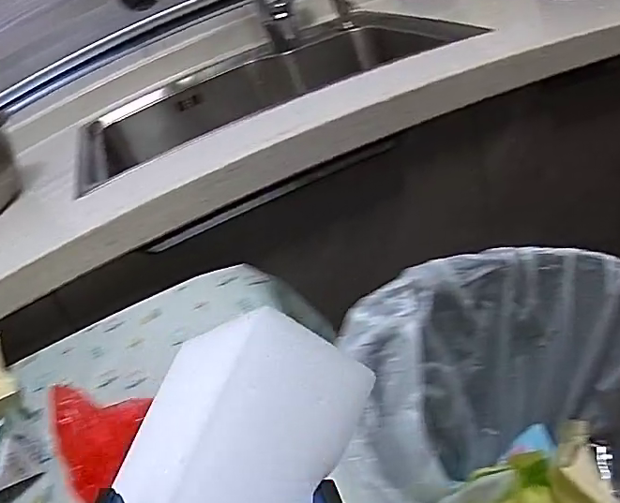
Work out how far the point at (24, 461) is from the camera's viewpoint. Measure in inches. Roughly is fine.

Looks like 14 in.

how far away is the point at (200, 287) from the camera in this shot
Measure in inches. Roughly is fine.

That's 20 in.

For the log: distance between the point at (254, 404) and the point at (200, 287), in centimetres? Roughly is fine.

My estimate is 40 cm.

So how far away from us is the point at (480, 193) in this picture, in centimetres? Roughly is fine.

Somewhere near 69 cm.

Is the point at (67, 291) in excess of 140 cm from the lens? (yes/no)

no

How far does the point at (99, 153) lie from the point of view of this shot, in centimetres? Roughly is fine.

82 cm, roughly.

